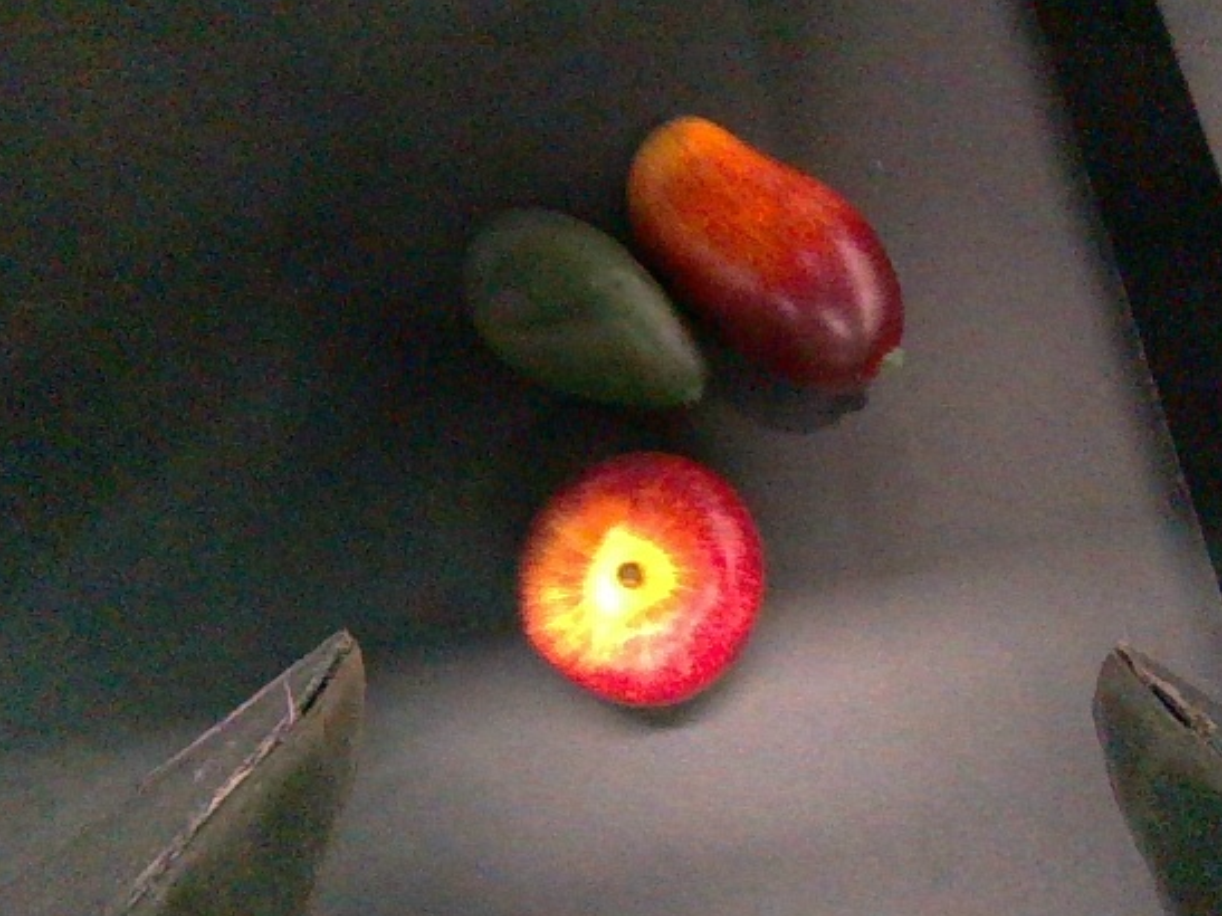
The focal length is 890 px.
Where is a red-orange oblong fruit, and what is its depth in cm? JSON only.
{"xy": [767, 246], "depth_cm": 29.8}
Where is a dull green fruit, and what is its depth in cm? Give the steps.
Pixel: (584, 313)
Edge pixels: (467, 255), (705, 374)
Span in the image = √((705 - 467)² + (374 - 255)²) = 266 px
Actual span ≈ 9.9 cm
Distance from the camera = focal length · actual span / span in the image = 890 · 9.9 / 266 = 33.1 cm
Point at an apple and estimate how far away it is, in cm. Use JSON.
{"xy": [637, 575], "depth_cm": 25.4}
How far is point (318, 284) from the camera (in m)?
0.368
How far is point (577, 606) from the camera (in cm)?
25.5
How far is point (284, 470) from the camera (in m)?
0.344
